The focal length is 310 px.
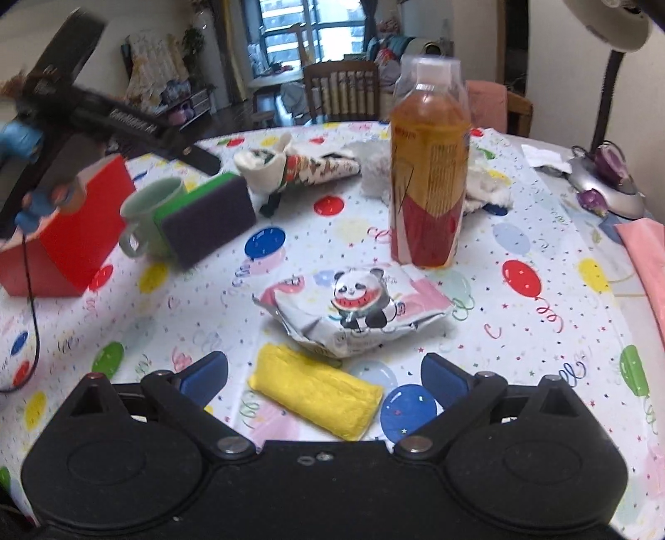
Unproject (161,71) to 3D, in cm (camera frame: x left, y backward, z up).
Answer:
(199.2, -267.9, 257.9)

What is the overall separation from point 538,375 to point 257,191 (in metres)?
0.321

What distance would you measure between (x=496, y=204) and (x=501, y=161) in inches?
6.80

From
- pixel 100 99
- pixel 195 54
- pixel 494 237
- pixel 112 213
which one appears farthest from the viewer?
pixel 195 54

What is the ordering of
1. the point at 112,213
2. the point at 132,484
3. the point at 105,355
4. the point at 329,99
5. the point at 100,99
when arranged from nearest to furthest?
the point at 132,484
the point at 100,99
the point at 105,355
the point at 112,213
the point at 329,99

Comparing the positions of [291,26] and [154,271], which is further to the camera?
[291,26]

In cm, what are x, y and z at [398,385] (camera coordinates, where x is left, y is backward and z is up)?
(-5.0, -20.5, -7.0)

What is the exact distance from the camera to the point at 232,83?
3.850m

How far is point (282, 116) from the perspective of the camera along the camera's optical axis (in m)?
3.113

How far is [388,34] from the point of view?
317.9cm

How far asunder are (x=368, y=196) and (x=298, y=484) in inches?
14.32

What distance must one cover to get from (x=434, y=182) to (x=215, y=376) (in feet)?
0.640

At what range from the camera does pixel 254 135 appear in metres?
0.602

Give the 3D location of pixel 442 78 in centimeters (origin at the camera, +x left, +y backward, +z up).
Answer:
(-7.8, -16.5, 13.9)

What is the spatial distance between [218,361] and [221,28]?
16.713 feet

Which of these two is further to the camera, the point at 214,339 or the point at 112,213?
the point at 112,213

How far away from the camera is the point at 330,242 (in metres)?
0.320

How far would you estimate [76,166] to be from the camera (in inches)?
6.51

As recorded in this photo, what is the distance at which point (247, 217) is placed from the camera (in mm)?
346

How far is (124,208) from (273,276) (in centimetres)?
20.6

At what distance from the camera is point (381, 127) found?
0.551 meters

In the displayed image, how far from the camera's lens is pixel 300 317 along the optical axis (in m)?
0.191

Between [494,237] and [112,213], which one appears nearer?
[494,237]
